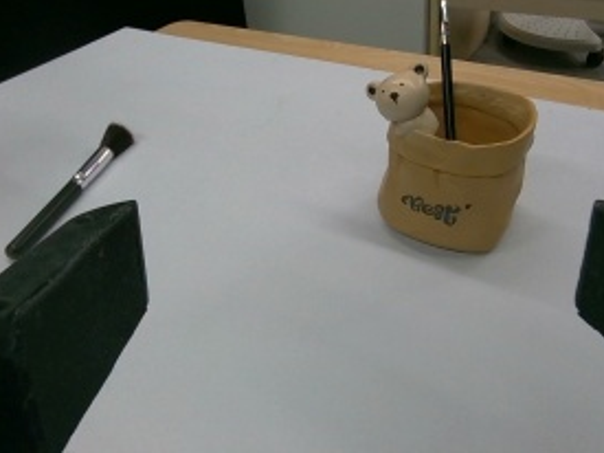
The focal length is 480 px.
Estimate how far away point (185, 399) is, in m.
0.22
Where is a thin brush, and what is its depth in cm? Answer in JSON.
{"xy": [115, 139], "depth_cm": 40.4}
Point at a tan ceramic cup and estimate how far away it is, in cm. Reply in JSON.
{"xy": [453, 181], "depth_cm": 24.7}
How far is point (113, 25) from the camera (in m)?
1.43
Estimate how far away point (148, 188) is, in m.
0.36
